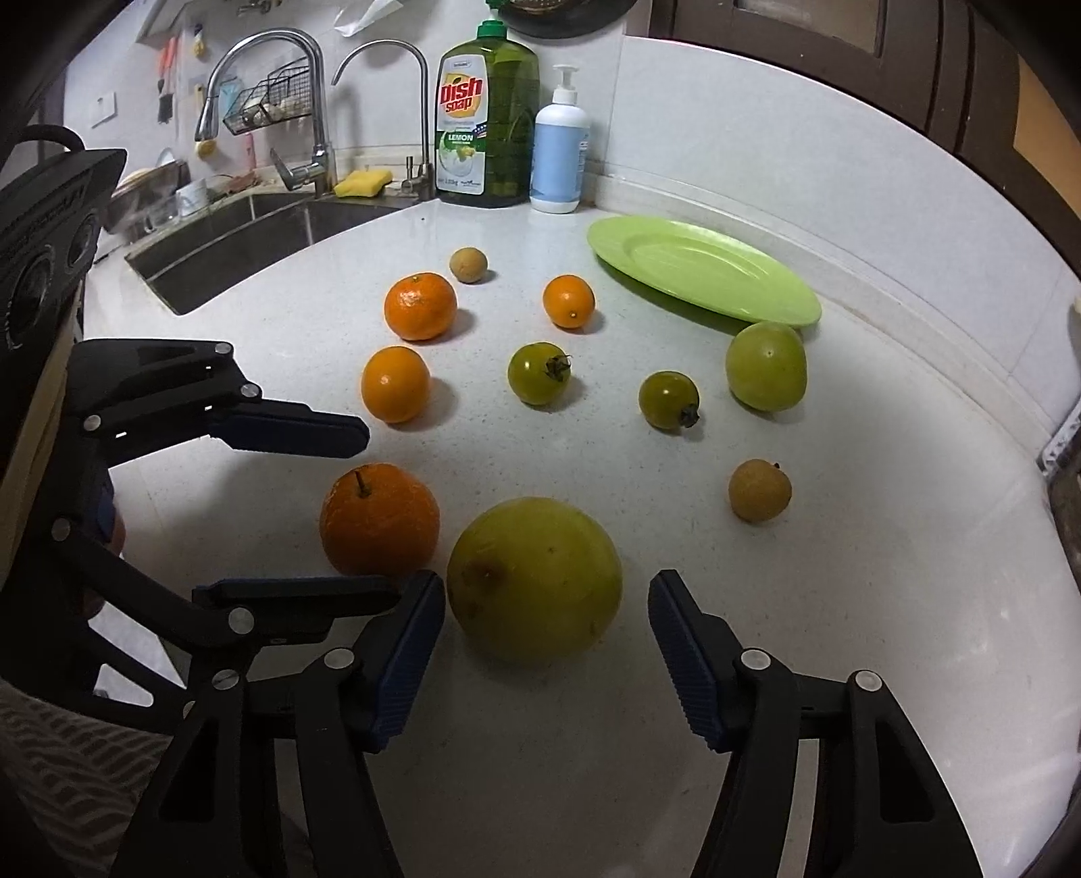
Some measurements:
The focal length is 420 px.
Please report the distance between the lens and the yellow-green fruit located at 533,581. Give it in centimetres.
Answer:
9.3 centimetres.
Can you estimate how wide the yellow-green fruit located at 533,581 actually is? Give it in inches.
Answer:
1.8 inches.
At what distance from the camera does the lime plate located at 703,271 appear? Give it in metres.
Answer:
0.332 metres.
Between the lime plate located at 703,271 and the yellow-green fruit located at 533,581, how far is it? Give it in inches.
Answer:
13.6 inches.
